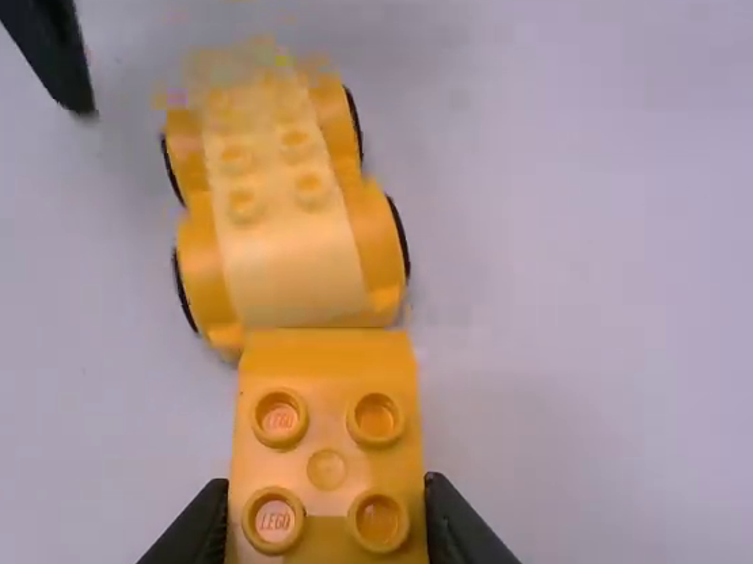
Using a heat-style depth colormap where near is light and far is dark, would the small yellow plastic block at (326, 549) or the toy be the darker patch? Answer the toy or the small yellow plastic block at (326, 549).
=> the toy
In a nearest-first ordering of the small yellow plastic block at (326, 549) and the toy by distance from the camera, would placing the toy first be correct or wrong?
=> wrong
